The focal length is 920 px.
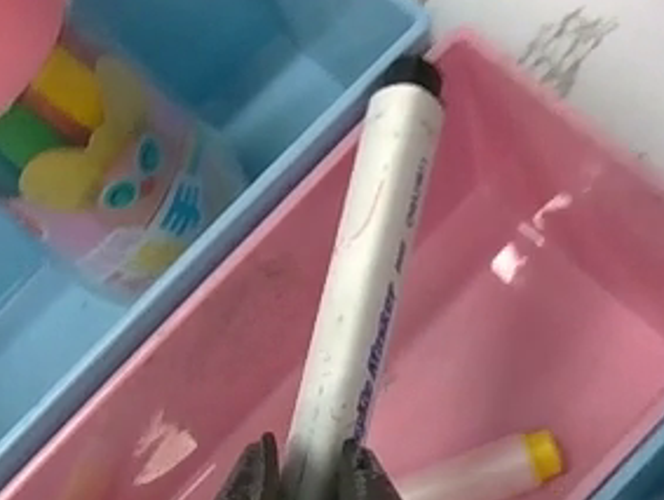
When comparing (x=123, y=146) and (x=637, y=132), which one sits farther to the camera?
(x=637, y=132)

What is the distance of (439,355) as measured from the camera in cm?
22.4

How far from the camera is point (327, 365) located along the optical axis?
13.9cm

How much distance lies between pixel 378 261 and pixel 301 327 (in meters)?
0.068

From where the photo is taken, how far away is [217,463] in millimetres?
223

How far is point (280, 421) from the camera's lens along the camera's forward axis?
22.1 cm

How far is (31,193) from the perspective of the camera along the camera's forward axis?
16.8cm

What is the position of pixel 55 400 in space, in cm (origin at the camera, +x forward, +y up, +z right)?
(16.1, -2.7, -4.9)

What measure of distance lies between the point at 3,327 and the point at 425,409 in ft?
0.372

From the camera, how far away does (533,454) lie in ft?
0.683

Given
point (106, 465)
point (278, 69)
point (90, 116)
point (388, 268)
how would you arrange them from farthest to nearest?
1. point (278, 69)
2. point (106, 465)
3. point (90, 116)
4. point (388, 268)

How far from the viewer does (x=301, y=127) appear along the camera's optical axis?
0.248 metres

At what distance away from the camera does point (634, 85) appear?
239 mm

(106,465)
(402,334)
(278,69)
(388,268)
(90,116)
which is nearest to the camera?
(388,268)

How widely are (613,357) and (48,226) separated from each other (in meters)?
0.131

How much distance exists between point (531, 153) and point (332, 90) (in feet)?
0.245

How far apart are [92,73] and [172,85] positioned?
77 millimetres

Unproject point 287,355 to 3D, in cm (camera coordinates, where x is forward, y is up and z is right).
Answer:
(21.2, -2.5, -1.0)

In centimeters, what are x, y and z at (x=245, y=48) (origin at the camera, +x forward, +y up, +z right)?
(24.8, 5.3, -2.3)

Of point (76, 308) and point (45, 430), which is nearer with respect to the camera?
point (45, 430)

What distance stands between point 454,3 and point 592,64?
0.041m

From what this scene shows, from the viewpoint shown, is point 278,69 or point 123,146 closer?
point 123,146

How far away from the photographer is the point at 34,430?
163mm
